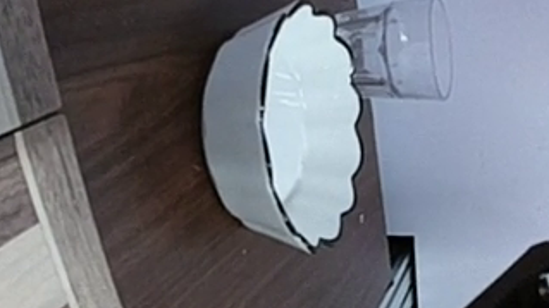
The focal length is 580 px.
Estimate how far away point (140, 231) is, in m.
0.249
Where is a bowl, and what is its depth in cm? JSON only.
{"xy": [239, 104], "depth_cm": 27.1}
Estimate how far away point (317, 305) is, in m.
0.430
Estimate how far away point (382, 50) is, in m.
0.414
